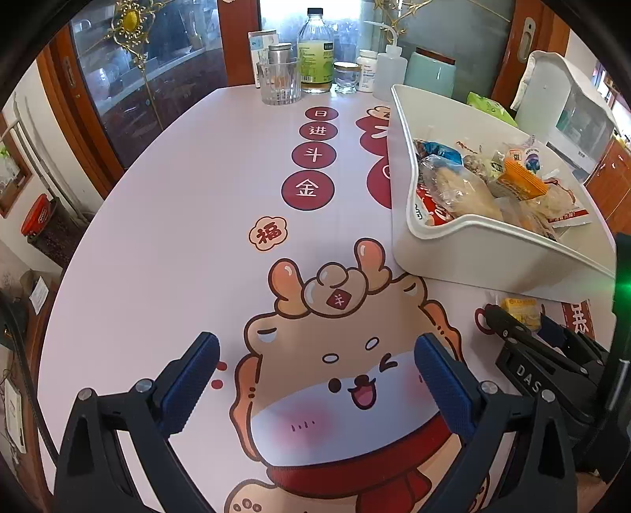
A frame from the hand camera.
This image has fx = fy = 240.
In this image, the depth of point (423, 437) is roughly 129 millimeters.
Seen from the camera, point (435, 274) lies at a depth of 178 millimeters.
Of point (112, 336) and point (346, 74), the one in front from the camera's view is point (112, 336).
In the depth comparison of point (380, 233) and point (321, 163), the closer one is point (380, 233).
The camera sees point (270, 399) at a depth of 147 millimeters.
